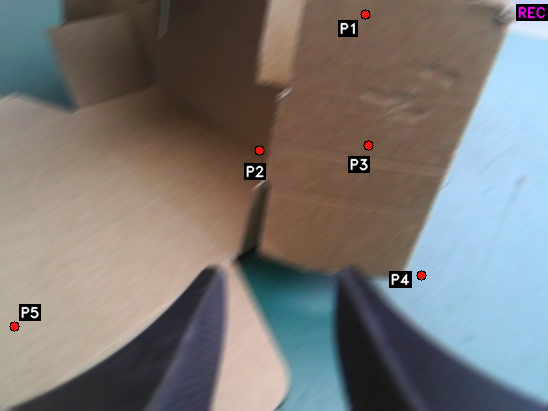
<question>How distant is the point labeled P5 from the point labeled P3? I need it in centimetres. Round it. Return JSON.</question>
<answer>{"value_cm": 26}</answer>
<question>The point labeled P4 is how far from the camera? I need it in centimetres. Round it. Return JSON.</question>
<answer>{"value_cm": 32}</answer>
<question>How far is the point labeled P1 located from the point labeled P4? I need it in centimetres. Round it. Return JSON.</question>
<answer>{"value_cm": 20}</answer>
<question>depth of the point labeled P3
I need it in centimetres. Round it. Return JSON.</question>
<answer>{"value_cm": 23}</answer>
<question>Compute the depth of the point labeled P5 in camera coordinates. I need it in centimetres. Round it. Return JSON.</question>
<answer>{"value_cm": 28}</answer>
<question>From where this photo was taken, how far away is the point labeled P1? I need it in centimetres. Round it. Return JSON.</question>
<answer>{"value_cm": 19}</answer>
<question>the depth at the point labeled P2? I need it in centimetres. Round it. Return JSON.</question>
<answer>{"value_cm": 43}</answer>
